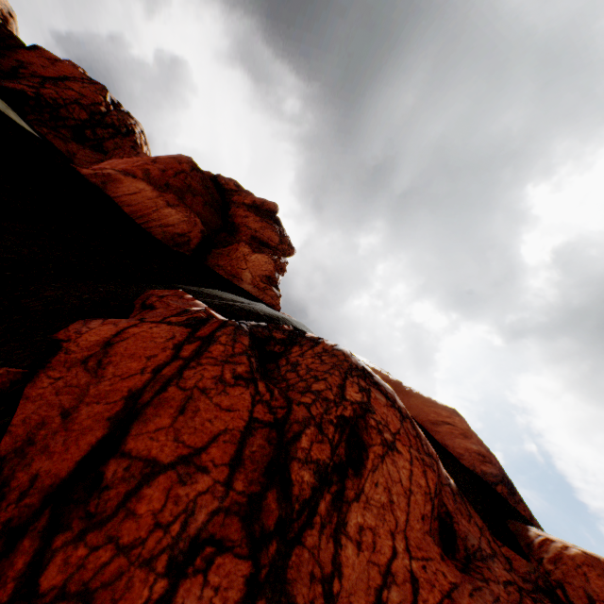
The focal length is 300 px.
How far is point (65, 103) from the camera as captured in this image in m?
26.0

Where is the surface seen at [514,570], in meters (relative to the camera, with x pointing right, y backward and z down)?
(3.10, -4.39, 3.91)

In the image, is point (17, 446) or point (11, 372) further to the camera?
point (11, 372)

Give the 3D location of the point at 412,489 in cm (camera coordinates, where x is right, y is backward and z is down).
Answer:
(140, -381, 237)

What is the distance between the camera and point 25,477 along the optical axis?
304 centimetres

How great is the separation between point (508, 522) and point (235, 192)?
783 inches

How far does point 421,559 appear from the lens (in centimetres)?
345

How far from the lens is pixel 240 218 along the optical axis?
19.0 metres

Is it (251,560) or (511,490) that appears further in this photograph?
(511,490)

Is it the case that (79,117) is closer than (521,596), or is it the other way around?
(521,596)

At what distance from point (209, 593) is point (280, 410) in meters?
1.64

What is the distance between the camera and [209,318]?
4875 mm

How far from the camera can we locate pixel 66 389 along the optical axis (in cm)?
388

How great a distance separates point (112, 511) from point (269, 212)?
760 inches

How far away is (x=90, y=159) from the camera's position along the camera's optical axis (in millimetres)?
27234

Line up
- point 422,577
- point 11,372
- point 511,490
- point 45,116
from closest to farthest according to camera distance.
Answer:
point 422,577 < point 11,372 < point 511,490 < point 45,116

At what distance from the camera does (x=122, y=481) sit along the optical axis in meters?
2.83

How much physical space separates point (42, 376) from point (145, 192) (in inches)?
558

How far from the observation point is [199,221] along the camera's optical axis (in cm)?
1652

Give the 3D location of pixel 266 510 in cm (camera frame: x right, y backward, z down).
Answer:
(-34, -289, 199)

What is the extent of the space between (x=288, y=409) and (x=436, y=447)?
5.04 meters

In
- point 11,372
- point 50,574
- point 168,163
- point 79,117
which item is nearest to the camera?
point 50,574

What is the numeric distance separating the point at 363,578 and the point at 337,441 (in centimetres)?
128
